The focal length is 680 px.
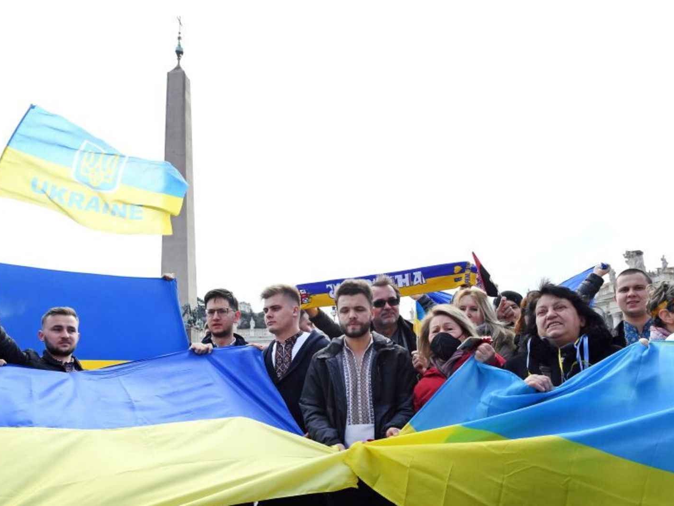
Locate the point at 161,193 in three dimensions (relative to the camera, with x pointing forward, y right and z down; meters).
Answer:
(8.26, -2.13, -0.72)

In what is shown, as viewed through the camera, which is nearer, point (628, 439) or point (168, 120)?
point (628, 439)

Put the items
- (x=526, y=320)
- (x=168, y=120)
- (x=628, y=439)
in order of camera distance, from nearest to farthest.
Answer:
(x=628, y=439)
(x=526, y=320)
(x=168, y=120)

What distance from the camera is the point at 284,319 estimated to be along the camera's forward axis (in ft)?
15.4

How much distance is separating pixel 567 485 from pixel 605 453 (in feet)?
0.71

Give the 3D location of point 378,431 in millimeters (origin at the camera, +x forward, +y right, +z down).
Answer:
(3926, 238, 1033)

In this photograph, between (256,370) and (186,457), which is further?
(256,370)

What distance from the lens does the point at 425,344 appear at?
13.8ft

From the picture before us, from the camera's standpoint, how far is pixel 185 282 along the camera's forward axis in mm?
15061

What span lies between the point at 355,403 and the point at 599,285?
2.75m

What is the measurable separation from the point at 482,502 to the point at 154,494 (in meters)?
1.49

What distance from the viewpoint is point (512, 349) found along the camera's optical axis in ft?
16.3

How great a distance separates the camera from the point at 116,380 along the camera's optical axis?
455 centimetres

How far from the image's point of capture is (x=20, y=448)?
3.51 meters

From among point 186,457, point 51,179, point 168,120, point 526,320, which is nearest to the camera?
point 186,457

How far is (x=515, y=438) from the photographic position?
326 cm

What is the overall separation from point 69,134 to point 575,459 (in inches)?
270

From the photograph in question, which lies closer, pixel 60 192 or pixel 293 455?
pixel 293 455

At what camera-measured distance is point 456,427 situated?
3406 millimetres

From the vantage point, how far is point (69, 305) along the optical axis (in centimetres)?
698

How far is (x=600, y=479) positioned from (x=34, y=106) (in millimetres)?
7125

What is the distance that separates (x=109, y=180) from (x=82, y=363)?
2.37 metres

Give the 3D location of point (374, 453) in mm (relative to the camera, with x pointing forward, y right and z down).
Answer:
(3371, 187, 996)
